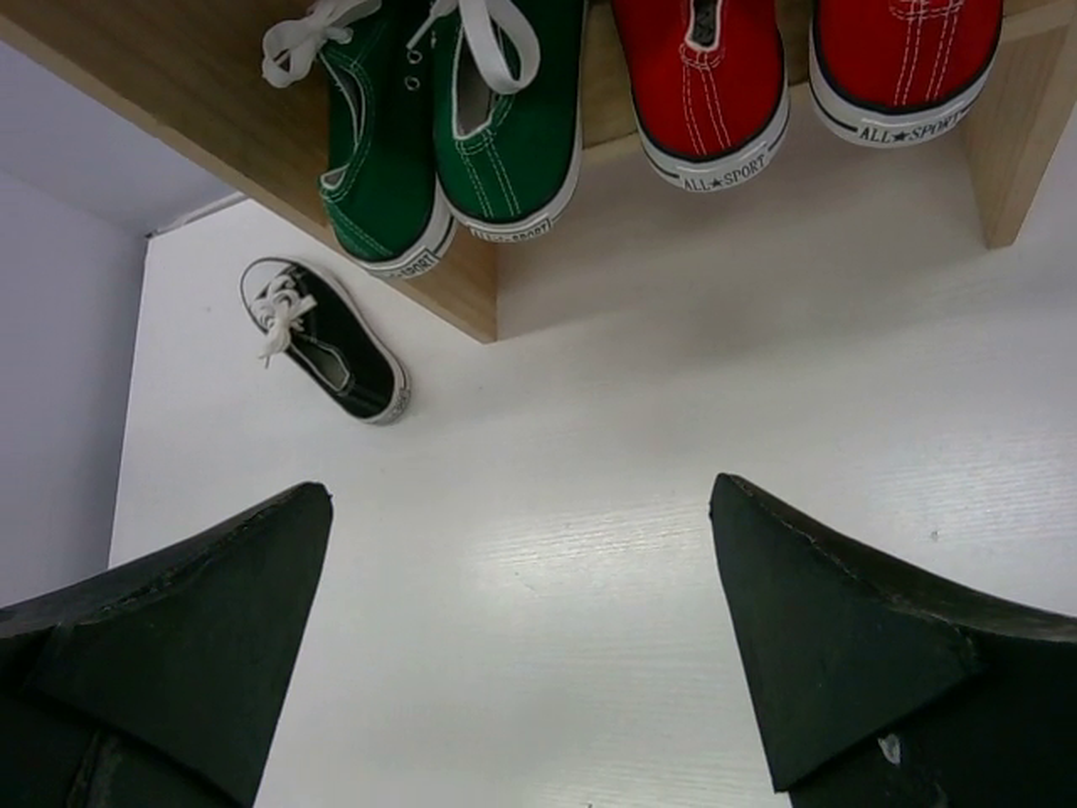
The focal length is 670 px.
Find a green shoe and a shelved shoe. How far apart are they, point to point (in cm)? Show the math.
Green shoe: pixel (507, 54), depth ≈ 26.2 cm
Shelved shoe: pixel (899, 66), depth ≈ 22.2 cm
Difference across the image ≈ 13.7 cm
Depth difference = 26.2 - 22.2 = 4.0 cm
Distance = √(difference across the image² + depth difference²) = √(13.7² + 4.0²) = 14.3 cm
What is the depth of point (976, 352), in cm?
42.1
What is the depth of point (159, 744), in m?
0.083
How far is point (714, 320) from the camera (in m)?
0.502
